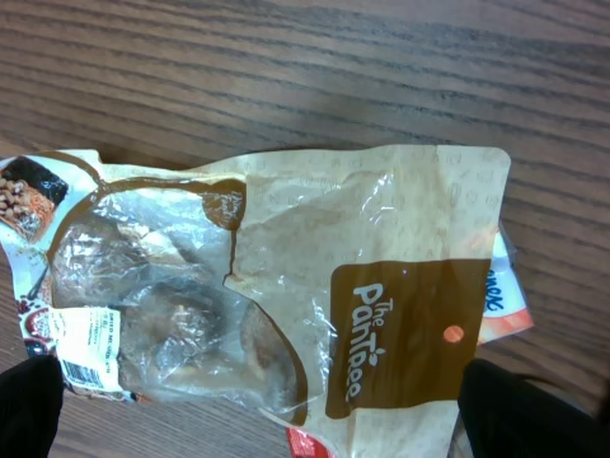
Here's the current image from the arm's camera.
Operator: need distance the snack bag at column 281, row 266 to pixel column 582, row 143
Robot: 14 centimeters
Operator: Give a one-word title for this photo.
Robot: Packaging
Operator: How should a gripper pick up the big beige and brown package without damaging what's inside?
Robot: Grip it gently by the flat, opaque end and avoid squeezing the clear section where the contents show.
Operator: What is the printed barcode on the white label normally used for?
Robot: It is scanned to identify the product, usually at a checkout.
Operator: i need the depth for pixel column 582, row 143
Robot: 18 centimeters
